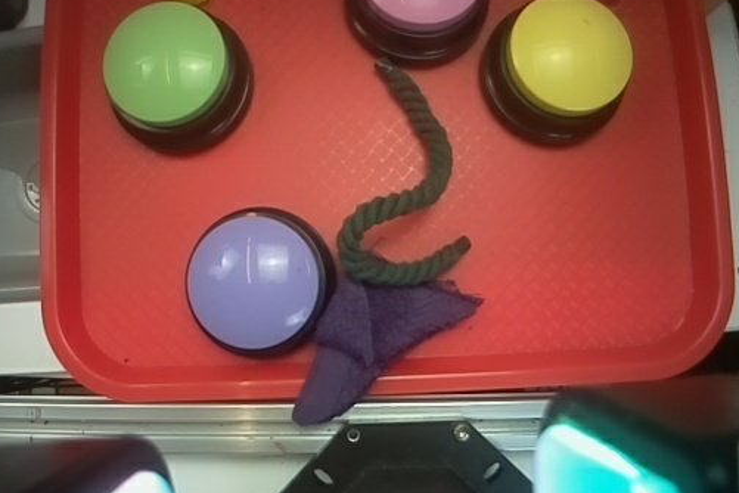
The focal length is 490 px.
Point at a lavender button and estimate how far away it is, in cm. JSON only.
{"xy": [254, 278], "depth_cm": 25.3}
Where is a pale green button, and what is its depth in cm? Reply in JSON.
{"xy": [165, 65], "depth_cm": 25.2}
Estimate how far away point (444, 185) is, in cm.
26.6
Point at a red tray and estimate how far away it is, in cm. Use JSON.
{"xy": [580, 254], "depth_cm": 29.0}
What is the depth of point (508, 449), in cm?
27.0
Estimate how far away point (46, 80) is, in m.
0.28
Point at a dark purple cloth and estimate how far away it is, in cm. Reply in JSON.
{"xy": [372, 329], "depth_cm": 26.4}
